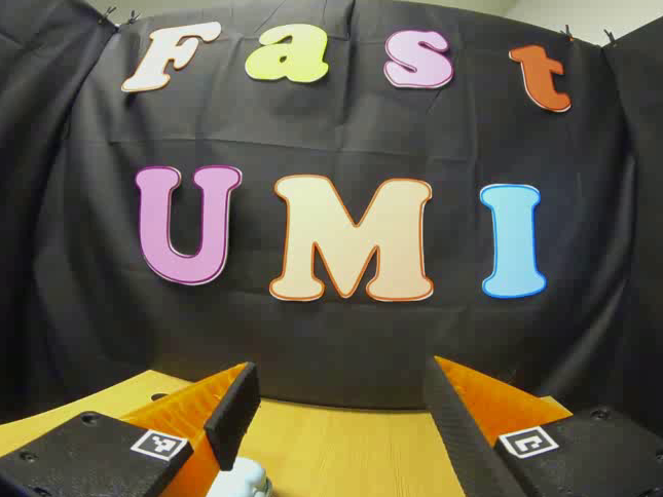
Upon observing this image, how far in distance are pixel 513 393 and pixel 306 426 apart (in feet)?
2.507

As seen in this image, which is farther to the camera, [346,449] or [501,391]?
[346,449]

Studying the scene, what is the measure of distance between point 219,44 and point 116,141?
0.438m

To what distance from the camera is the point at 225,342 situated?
759mm

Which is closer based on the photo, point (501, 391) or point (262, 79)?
point (501, 391)

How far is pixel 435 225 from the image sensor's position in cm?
72.8

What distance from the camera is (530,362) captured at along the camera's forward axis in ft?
2.105

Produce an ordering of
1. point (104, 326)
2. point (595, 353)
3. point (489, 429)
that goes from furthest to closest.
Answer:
point (104, 326) > point (595, 353) > point (489, 429)

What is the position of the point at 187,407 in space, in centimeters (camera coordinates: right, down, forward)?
(-5.4, 6.9, 10.3)

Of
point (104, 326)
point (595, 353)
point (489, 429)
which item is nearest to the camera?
point (489, 429)

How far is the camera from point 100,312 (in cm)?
76.3

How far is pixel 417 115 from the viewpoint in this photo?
28.46 inches

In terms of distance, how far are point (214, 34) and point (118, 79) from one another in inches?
13.74

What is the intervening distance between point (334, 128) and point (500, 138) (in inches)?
16.93

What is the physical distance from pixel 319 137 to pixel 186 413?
72.7cm

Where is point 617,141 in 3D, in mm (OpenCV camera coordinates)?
(829, -326, 632)

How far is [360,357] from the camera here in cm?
75.1

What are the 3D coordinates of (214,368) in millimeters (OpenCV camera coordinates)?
(-303, 359, 769)

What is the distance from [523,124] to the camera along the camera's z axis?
28.26 inches

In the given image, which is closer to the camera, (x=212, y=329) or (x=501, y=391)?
(x=501, y=391)

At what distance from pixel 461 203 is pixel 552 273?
30.4 cm

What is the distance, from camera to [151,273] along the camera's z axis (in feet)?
2.459

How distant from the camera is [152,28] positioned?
0.795 metres
